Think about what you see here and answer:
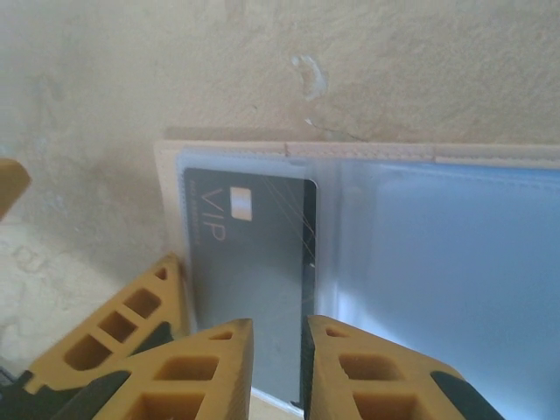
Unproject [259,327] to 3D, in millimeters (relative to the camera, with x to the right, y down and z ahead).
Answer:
(-7, 45, 130)

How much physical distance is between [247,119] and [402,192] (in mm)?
57

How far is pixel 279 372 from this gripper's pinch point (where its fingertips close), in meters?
0.047

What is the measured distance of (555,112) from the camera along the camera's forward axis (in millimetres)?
77

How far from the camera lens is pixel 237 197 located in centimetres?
11.8

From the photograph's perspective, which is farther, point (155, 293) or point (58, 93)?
point (58, 93)

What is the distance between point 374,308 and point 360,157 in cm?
4.8

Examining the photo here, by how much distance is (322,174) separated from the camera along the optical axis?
0.105 m

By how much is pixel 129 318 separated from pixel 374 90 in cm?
10.4

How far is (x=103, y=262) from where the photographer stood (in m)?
0.190

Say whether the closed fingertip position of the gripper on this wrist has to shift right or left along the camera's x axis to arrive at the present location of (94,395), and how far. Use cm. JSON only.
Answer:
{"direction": "left", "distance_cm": 3.1}

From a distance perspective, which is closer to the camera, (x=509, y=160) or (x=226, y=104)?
(x=509, y=160)

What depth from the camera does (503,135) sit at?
83 mm

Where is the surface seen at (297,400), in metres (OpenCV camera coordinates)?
(0.007, 0.073, 0.129)

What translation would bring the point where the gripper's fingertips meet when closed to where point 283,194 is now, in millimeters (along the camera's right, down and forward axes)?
(1, -38, 16)

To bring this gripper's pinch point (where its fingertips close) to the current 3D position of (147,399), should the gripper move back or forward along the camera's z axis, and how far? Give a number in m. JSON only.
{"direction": "back", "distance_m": 0.035}

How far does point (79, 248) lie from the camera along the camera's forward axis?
200mm

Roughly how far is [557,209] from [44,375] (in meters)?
0.137

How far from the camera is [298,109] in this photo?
0.109m

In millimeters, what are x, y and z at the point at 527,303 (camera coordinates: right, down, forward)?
(64, 24, 87)

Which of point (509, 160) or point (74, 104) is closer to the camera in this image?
point (509, 160)

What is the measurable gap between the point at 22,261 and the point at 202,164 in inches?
8.14

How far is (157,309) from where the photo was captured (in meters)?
0.119

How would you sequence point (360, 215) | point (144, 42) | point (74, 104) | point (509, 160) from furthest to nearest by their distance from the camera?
point (74, 104) → point (144, 42) → point (360, 215) → point (509, 160)

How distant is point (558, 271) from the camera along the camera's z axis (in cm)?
8.2

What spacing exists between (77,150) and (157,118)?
6.5cm

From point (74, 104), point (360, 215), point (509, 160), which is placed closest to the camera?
point (509, 160)
